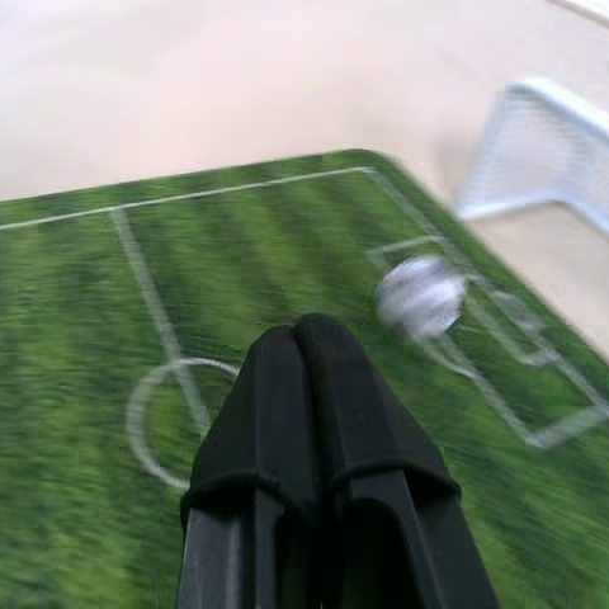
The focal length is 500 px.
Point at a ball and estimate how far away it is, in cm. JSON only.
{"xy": [421, 294], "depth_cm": 14.2}
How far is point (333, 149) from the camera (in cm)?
22.8
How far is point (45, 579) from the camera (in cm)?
9.8
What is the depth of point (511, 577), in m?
0.11
